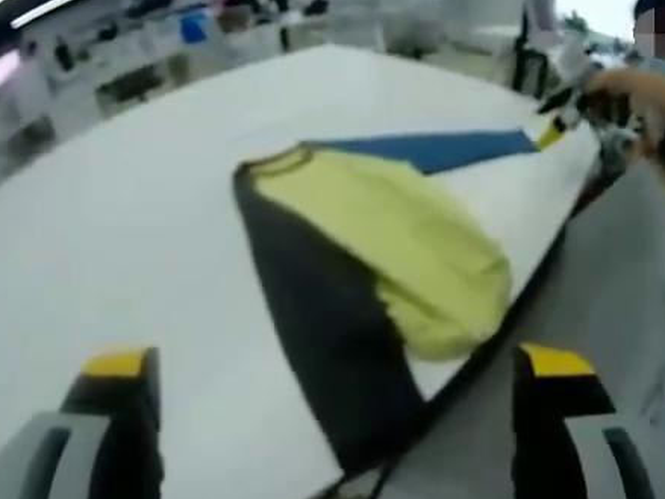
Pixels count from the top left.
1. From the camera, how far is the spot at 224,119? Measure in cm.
69.3 cm.
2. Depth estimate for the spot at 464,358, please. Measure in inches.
10.7 in.
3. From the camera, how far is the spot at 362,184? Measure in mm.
460 mm.
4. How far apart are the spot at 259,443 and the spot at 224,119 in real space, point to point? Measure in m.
0.688 m.
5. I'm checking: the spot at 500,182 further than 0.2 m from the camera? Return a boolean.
True
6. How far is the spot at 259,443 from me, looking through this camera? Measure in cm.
23.1 cm.
